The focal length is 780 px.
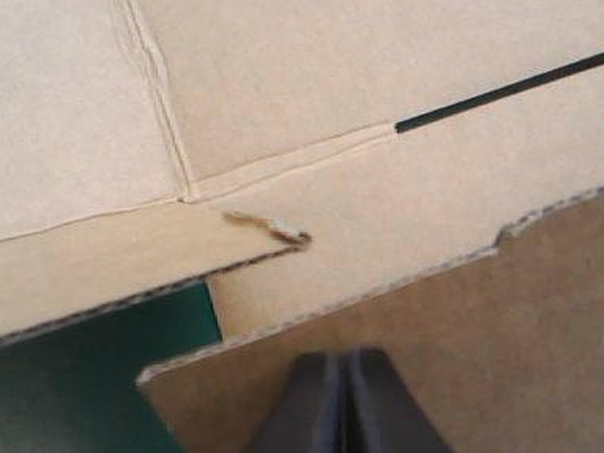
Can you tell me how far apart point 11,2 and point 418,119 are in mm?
120

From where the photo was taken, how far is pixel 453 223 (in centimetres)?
21.3

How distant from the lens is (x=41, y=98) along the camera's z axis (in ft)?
0.723

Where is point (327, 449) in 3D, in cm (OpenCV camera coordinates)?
(0.3, 2.5, 8.9)

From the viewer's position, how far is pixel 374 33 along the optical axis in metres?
0.223

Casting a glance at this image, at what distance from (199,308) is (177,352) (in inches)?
0.50

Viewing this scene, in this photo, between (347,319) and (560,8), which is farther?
(560,8)

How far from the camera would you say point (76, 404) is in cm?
20.5

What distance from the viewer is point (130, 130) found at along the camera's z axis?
218 millimetres

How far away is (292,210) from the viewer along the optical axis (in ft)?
0.706

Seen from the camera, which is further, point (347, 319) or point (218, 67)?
point (218, 67)

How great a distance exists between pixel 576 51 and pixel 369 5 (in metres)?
0.061

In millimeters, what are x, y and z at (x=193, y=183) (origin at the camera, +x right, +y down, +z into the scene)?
(-30, -12, 216)

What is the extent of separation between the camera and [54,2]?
8.86 inches

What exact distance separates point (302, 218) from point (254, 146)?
0.97 inches

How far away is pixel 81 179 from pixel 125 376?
0.055 meters

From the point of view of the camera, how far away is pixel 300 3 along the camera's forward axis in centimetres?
22.5

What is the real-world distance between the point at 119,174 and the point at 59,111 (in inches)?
0.97

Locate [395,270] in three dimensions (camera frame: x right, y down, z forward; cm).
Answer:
(2.5, 1.2, 21.2)

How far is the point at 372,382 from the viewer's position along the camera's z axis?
10.3cm
